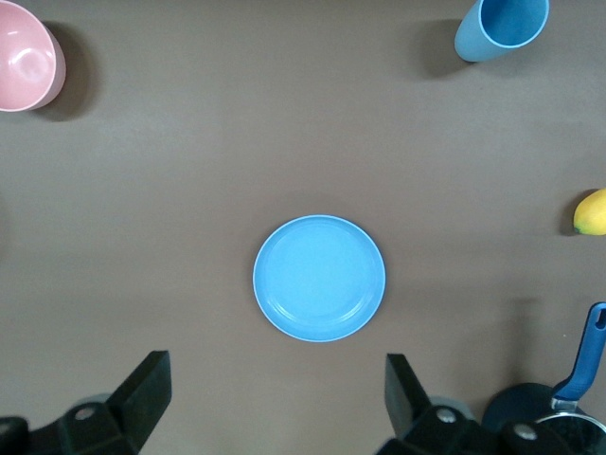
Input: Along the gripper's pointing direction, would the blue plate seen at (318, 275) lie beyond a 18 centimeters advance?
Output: Yes.
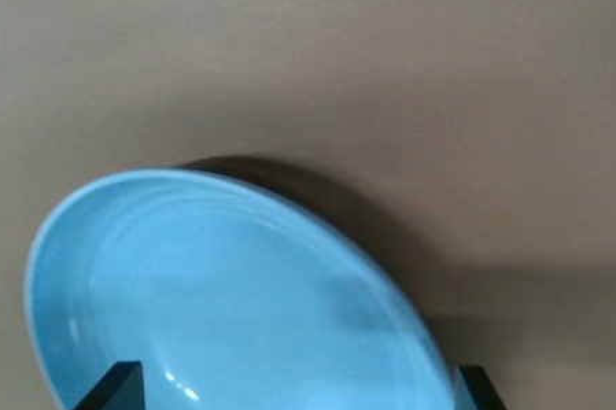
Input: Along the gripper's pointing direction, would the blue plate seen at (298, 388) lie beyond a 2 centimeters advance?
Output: Yes.
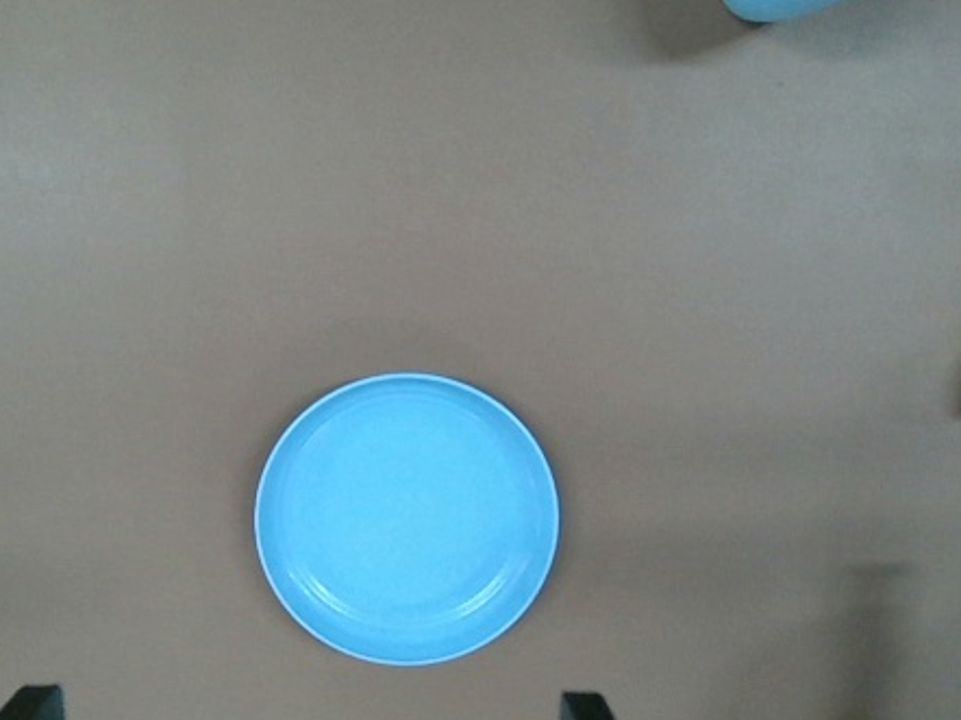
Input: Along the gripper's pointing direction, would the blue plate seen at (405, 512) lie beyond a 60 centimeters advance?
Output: No.
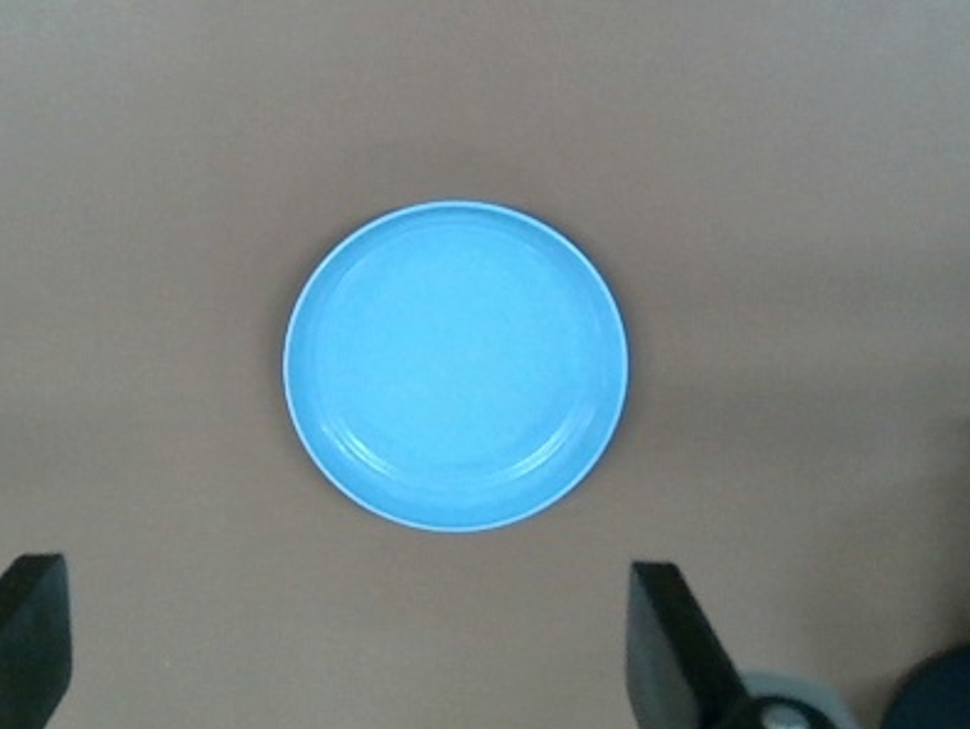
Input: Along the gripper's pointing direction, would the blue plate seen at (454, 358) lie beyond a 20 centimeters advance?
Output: Yes.
